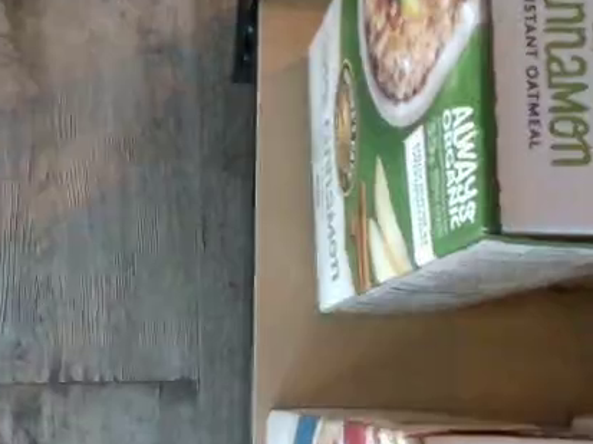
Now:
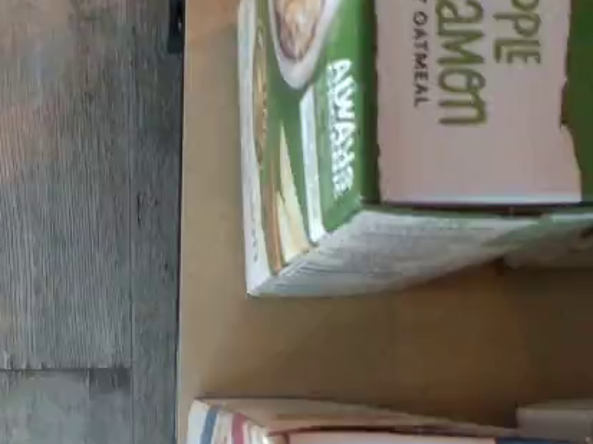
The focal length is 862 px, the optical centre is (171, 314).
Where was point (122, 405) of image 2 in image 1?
[190, 416]
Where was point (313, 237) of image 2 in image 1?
[419, 262]
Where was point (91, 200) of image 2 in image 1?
[159, 222]
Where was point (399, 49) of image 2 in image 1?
[515, 99]
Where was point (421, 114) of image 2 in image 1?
[535, 155]
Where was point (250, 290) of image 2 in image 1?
[323, 308]
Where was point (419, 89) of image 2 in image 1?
[533, 134]
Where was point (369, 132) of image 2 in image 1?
[491, 172]
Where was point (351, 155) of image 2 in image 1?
[473, 191]
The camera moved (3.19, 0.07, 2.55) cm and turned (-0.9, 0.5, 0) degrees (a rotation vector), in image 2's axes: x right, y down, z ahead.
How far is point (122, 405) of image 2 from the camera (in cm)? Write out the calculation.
In image 1: (190, 416)
Lens distortion: small
Without the rotation = (190, 416) rotated by (0.9, -0.5, 0) degrees = (182, 402)
Disparity in x = 182 − 122 = 60 px
Pixels from centre = 182 − 171 = 11 px
Depth = (focal length × move right − pixels from centre × move ahead) ÷ disparity = (862 × 3.19 − 11 × 2.55) ÷ 60 = (2749.78 − 28.05) ÷ 60 = 2721.73 ÷ 60 = 45.4 cm
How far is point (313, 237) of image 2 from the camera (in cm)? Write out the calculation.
In image 1: (419, 262)
Lens distortion: small
Without the rotation = (419, 262) rotated by (0.9, -0.5, 0) degrees = (411, 249)
Disparity in x = 411 − 313 = 98 px
Pixels from centre = 411 − 171 = 240 px
Depth = (focal length × move right − pixels from centre × move ahead) ÷ disparity = (862 × 3.19 − 240 × 2.55) ÷ 98 = (2749.78 − 612) ÷ 98 = 2137.78 ÷ 98 = 21.8 cm
